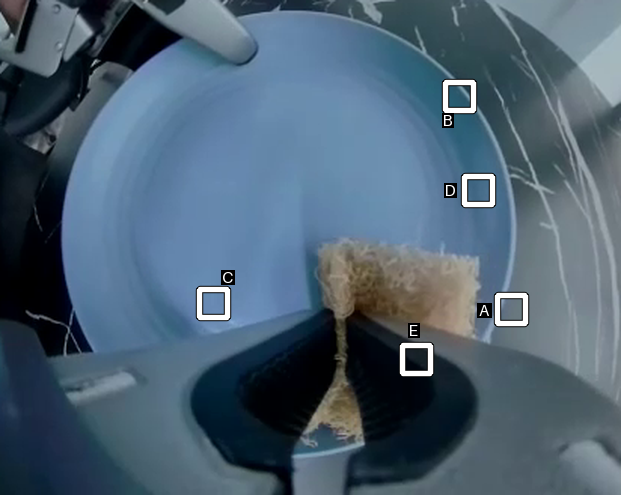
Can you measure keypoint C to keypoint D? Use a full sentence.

A straight line from keypoint C to keypoint D would be 16.6 cm long.

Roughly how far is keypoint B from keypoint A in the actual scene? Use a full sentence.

The straight-line distance between keypoint B and keypoint A is 14.4 cm.

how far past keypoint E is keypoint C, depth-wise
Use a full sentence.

The camera's distance to keypoint C is greater than its distance to keypoint E by 7.4 cm.

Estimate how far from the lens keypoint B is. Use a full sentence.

Keypoint B lies at roughly 9.9 cm from the camera.

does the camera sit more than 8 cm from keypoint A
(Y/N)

Y

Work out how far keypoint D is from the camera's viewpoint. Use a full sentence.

Measured from the camera, keypoint D is 10.8 cm away.

